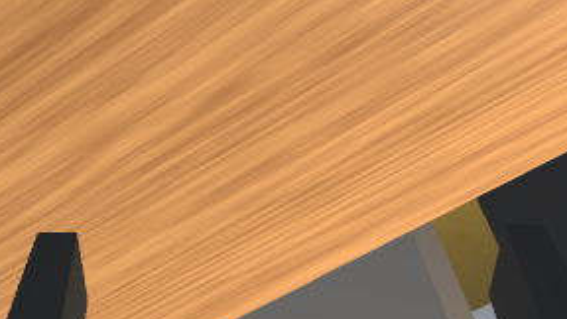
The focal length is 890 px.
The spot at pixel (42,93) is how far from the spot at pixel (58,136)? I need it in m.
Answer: 0.039 metres
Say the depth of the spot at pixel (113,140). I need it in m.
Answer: 0.445 metres
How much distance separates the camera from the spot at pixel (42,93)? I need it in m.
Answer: 0.391 metres
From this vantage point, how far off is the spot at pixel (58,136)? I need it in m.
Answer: 0.426 metres
